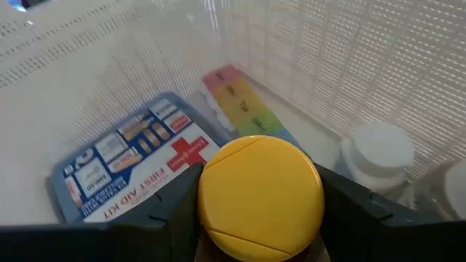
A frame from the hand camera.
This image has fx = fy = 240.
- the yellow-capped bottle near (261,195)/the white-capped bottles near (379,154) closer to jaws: the yellow-capped bottle
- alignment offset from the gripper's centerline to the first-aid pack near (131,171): left 4.4 inches; down 2.3 inches
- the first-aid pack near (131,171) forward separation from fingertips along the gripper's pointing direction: 4.0 inches
